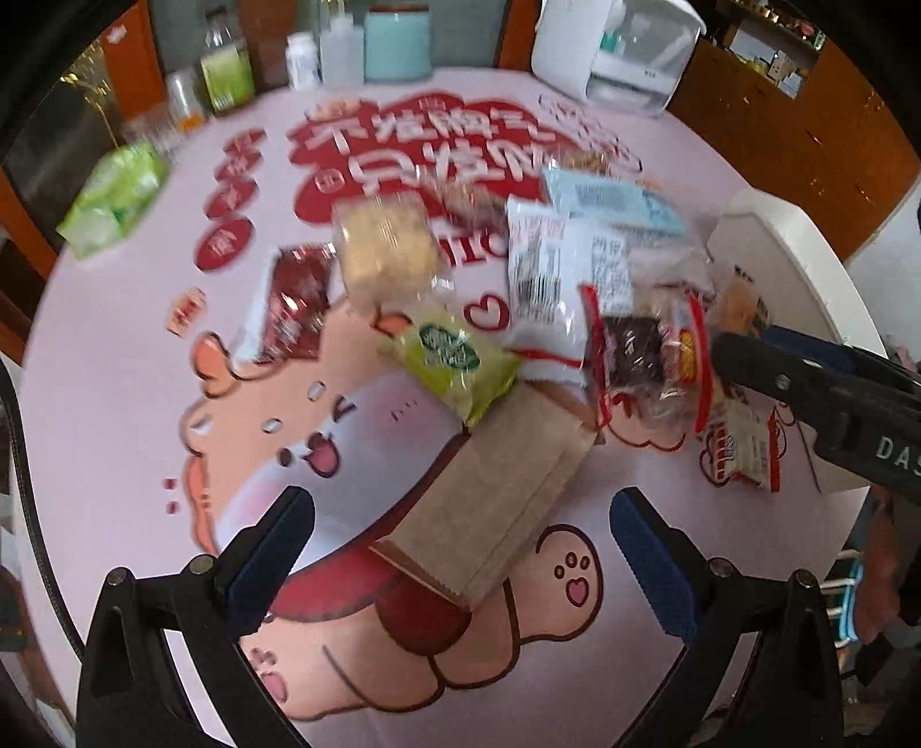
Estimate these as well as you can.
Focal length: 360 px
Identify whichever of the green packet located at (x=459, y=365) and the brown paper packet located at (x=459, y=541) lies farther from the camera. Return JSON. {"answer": "green packet"}
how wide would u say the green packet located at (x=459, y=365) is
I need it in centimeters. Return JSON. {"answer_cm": 3.9}
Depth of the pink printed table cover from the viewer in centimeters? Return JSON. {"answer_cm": 16.1}
